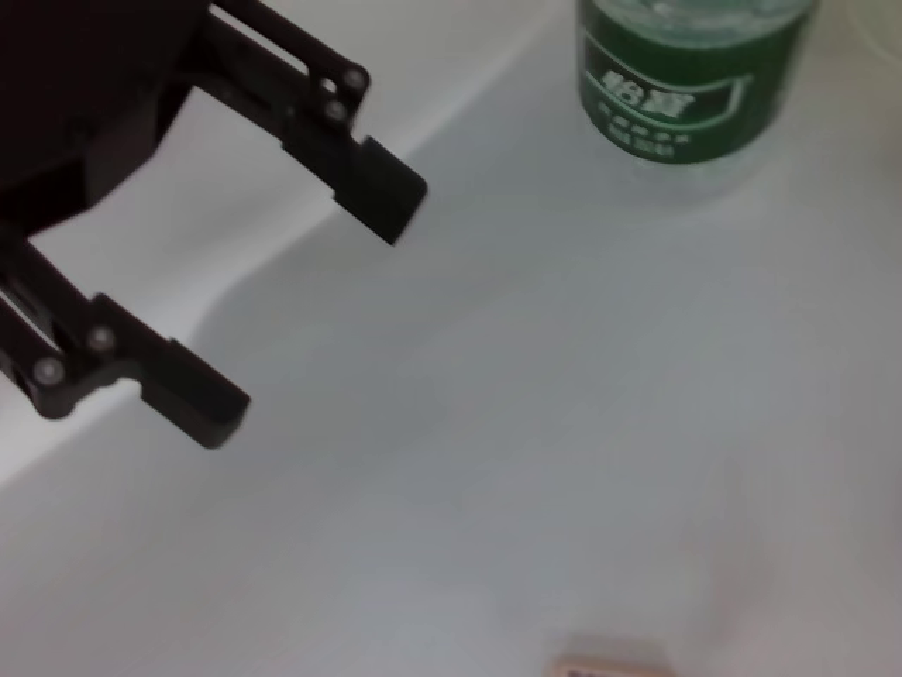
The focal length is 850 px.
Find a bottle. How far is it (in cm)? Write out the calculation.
Pixel: (684, 78)
Edges: (581, 94), (784, 94)
Apparent span = 784 − 581 = 203 px
True span ≈ 5.2 cm
Distance from the camera = focal length × true span / apparent span = 850 × 5.2 / 203 = 21.8 cm
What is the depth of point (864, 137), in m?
0.262
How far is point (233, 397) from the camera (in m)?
0.148
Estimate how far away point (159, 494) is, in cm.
26.2
